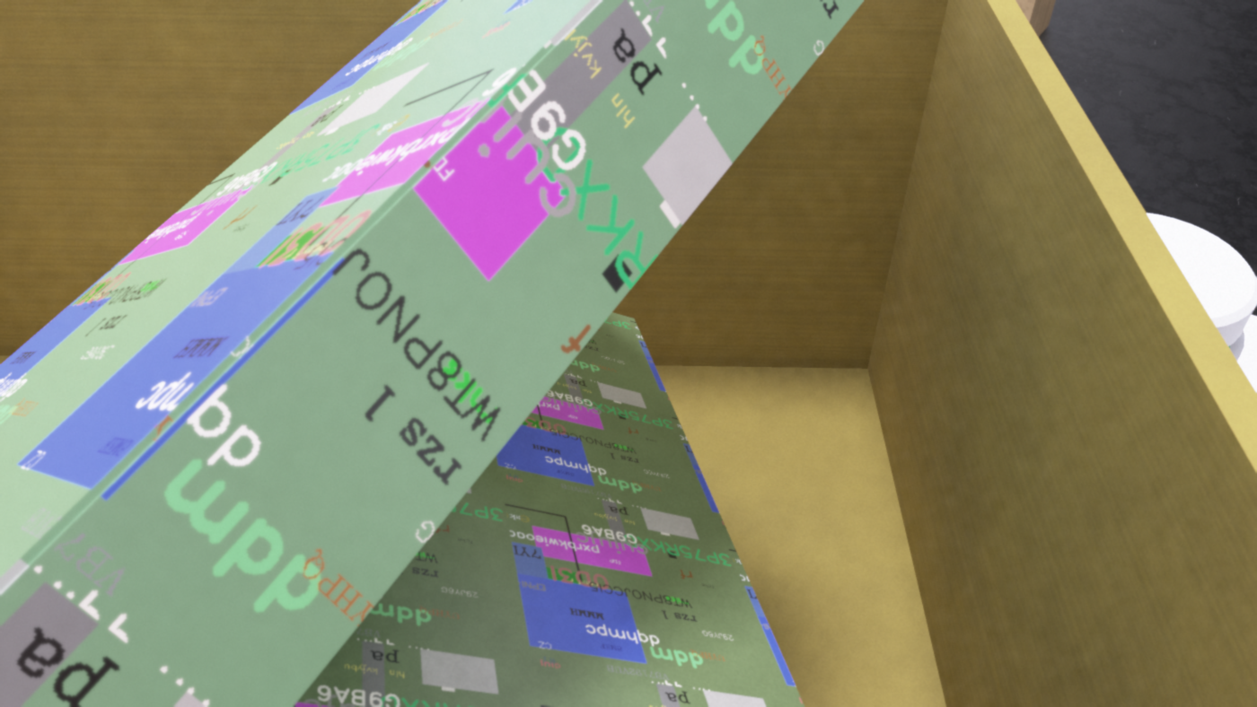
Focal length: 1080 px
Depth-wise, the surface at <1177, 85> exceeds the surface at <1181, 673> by 225.2 centimetres.
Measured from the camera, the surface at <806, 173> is 36.8 centimetres away.
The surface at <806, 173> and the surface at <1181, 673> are 22.0 centimetres apart.
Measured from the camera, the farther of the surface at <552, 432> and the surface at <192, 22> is the surface at <192, 22>.
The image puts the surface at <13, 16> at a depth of 33.3 centimetres.
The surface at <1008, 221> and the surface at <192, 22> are 24.9 centimetres apart.
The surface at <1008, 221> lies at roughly 27.2 centimetres from the camera.
